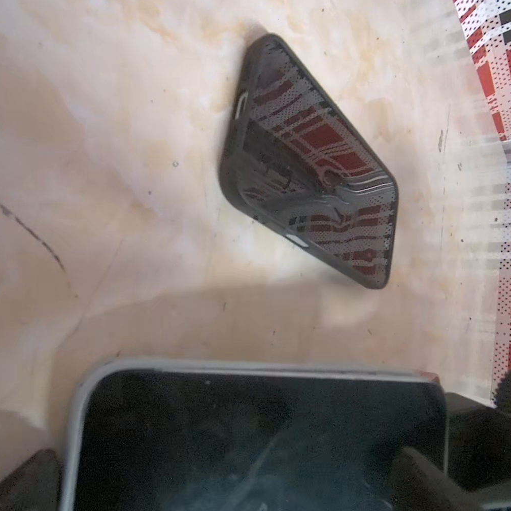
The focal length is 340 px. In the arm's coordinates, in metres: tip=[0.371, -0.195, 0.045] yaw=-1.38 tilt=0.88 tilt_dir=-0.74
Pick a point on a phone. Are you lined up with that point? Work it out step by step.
Phone: pixel (306, 178)
Where the gripper would land if it went straight down: (185, 453)
Offset right in the image: about 0.079 m
Offset up in the image: about 0.096 m
Image right, in the arm's axes = (cos(yaw), sin(yaw)) = (cos(-1.38), sin(-1.38)) = (0.190, -0.982)
Image up, in the arm's axes = (-sin(yaw), cos(yaw)) = (0.982, 0.190)
Move = offset right * image right + offset up * image up = 0.079 * (0.190, -0.982) + 0.096 * (0.982, 0.190) = (0.109, -0.059) m
Target = tip + move = (0.371, -0.195) + (0.109, -0.059) = (0.480, -0.254) m
Distance to move = sqrt(0.109^2 + (-0.059)^2) = 0.124 m
Lined up (within 0.02 m)? 0.124 >= 0.02, so no
